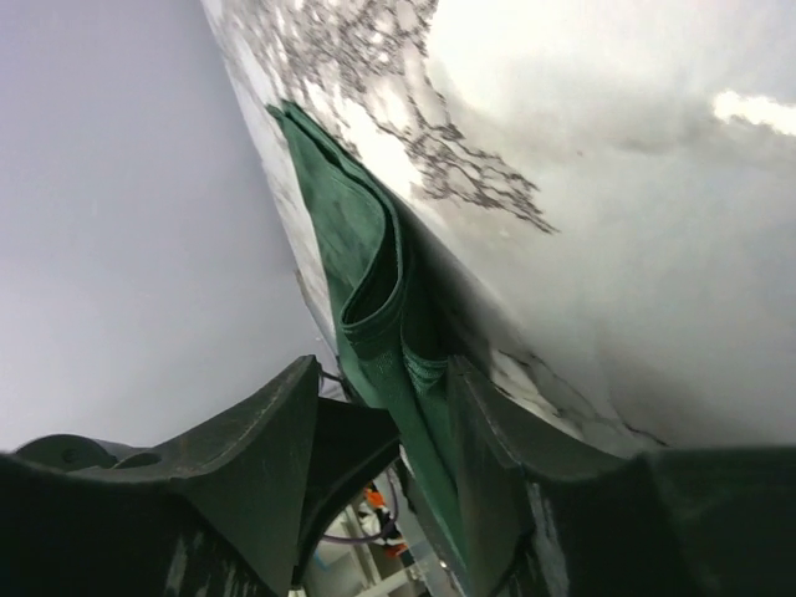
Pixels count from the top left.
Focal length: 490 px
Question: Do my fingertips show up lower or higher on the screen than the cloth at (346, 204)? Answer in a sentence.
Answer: In the frame, the fingertips appear lower than the cloth at (346, 204).

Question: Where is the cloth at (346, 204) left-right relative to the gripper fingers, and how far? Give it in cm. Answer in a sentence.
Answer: The side offset from the fingertips to the cloth at (346, 204) works out to 2.1cm to the left.

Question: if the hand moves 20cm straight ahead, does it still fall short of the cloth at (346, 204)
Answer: no

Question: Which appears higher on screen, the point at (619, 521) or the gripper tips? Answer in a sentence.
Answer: The gripper tips are higher in the photo.

